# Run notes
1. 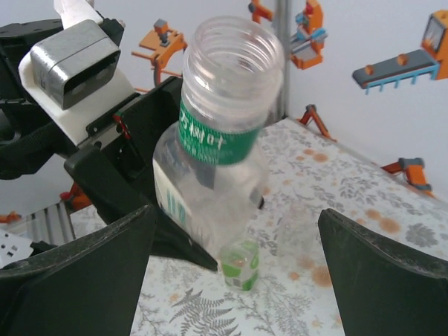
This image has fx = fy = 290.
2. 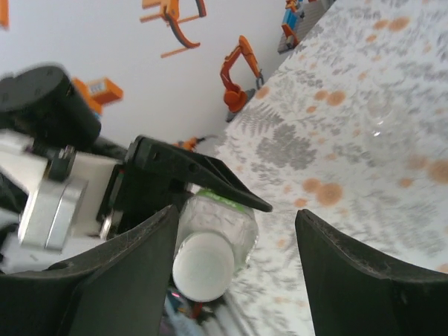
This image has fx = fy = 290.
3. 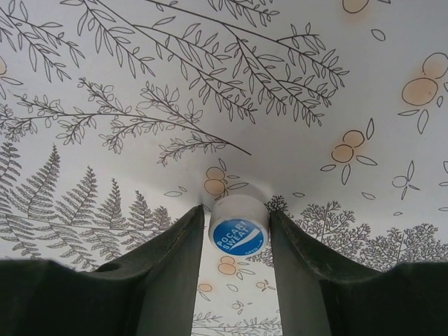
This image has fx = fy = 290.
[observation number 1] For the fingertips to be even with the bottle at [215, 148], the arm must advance 13 mm.
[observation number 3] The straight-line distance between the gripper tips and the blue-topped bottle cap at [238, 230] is 15 mm.
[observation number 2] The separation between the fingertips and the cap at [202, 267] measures 33 mm.
